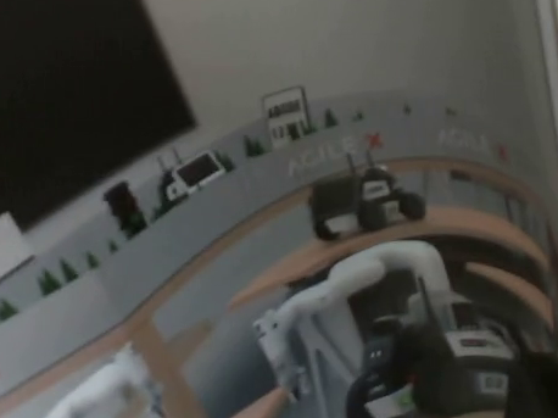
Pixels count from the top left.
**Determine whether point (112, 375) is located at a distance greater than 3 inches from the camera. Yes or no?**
Yes.

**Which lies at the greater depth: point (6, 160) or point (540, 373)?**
point (6, 160)

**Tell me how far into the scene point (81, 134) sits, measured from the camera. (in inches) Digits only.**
8.7

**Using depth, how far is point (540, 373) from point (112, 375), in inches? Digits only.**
3.3

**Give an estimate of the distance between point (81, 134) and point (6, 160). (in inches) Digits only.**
0.9

